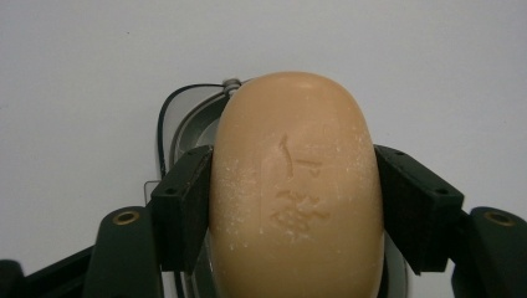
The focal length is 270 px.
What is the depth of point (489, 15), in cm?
25.2
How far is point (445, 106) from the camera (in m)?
0.20
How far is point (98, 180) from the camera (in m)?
0.16
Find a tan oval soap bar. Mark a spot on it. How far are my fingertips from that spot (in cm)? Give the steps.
Where the fingertips would meet: at (286, 167), depth ~ 11.4 cm
Tan oval soap bar: at (297, 240), depth ~ 7.0 cm
Ahead = object depth - fingertip depth = 7.0 - 11.4 = -4.4 cm
Right of the fingertips ~ -0.1 cm
Down from the fingertips ~ 1.6 cm
Distance = sqrt(ahead**2 + right**2 + down**2) = sqrt((-4.4)**2 + (-0.1)**2 + 1.6**2) = 4.7 cm
